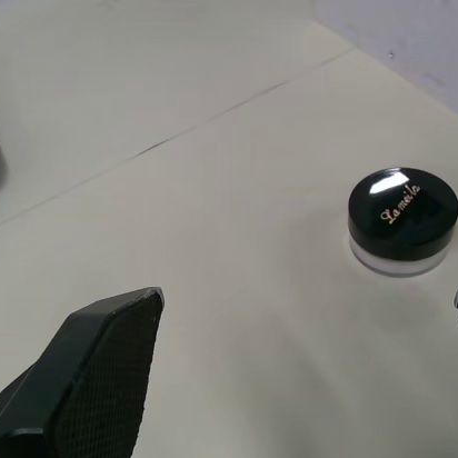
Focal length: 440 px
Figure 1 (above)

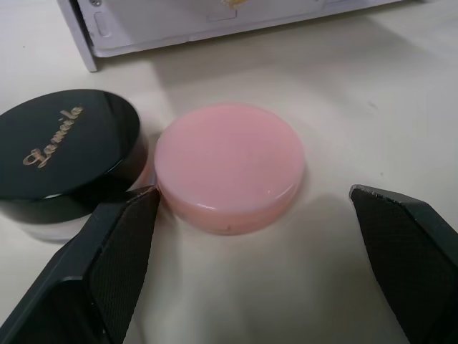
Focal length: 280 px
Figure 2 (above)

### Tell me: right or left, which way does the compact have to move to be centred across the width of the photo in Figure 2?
right

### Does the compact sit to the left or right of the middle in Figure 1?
right

